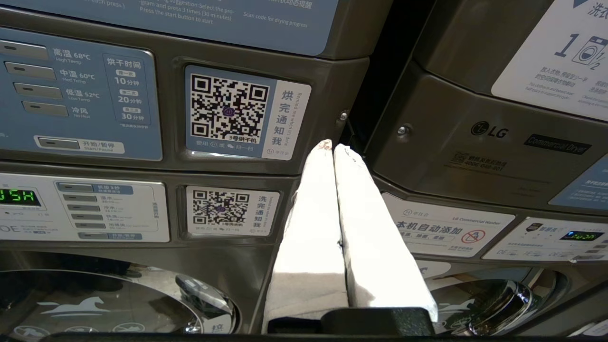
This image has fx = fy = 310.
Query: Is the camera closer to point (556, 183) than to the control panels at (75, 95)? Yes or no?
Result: No
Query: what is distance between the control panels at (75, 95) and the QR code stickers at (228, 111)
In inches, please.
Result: Just about 4.4 inches.
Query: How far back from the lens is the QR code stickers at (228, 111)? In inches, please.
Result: The QR code stickers at (228, 111) sits about 10.4 inches away.
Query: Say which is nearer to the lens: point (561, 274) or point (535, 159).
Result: point (535, 159)
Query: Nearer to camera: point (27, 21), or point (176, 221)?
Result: It looks like point (27, 21) is nearer.
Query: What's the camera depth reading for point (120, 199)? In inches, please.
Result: Close to 12.4 inches.
